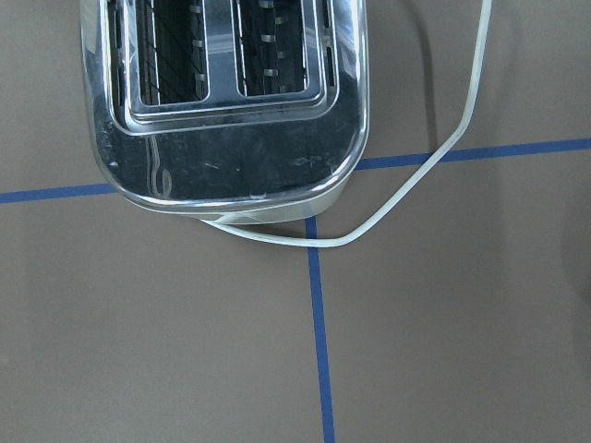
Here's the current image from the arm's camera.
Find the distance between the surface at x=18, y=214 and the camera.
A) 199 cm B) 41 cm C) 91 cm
B
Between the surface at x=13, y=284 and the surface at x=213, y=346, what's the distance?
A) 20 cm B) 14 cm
A
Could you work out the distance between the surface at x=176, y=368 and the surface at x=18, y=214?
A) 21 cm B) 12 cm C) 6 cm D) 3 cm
A
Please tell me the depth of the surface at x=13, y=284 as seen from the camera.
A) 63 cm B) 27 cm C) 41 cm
C
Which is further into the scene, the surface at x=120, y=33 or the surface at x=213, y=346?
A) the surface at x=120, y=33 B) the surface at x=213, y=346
B
